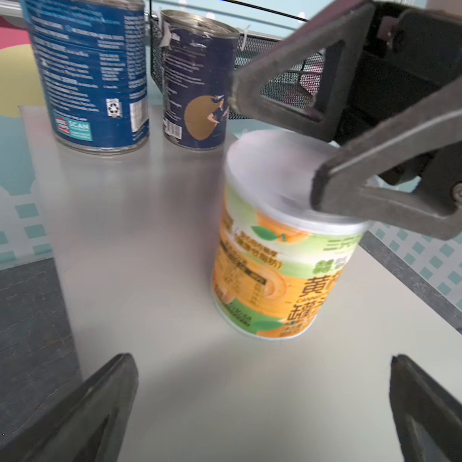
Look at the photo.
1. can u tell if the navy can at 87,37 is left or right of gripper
Hmm, left.
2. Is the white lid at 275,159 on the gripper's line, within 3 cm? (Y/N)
N.
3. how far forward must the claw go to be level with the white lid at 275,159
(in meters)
0.056 m forward.
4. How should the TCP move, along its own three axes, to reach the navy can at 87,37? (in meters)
Go 0.122 m left, 0.116 m up and 0.161 m forward.
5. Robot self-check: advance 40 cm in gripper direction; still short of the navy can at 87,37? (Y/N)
N.
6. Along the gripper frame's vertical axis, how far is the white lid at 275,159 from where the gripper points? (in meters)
Go 0.059 m up.
